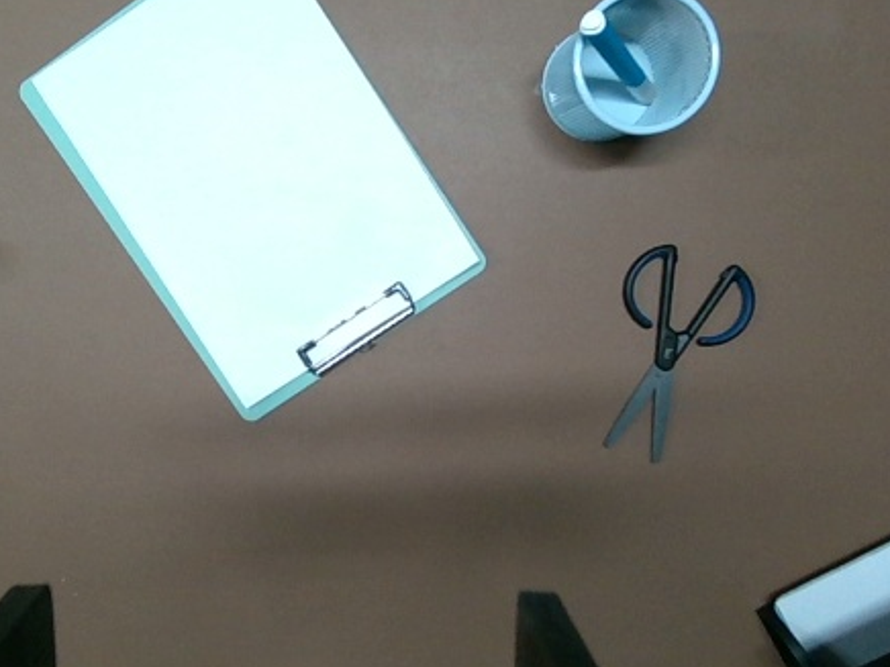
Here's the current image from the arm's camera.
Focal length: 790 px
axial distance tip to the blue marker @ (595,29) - 32.0 cm
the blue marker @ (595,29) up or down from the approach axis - up
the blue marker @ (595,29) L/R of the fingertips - right
